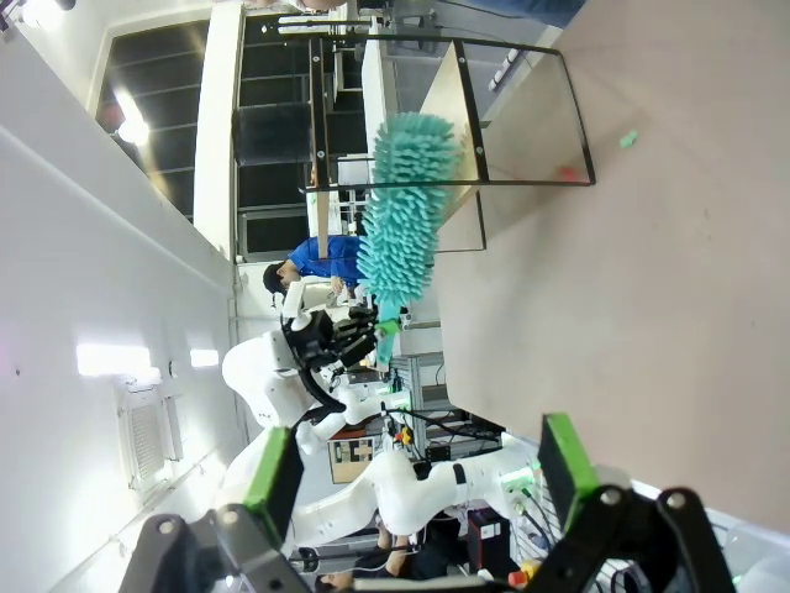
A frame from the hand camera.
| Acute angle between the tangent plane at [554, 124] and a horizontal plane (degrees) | 0 |
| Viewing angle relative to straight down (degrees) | 80 |
